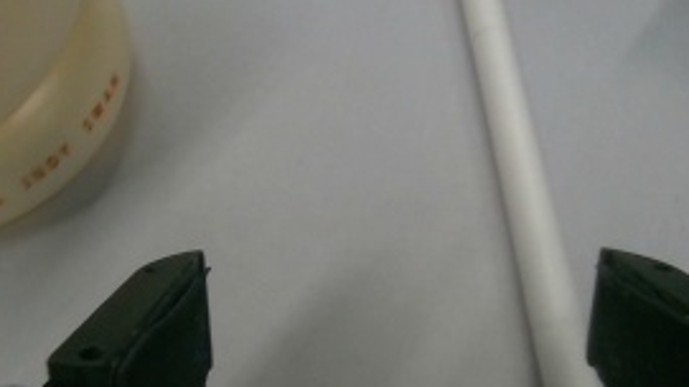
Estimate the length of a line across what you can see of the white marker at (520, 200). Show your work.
Physical size ≈ 1.3 cm
Opposite edges: (505, 204), (547, 194)
Size in the image = √((547 − 505)² + (204 − 194)²) = 43 px
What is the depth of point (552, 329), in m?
0.147
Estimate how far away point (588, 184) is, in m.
0.163
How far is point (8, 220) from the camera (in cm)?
14.0
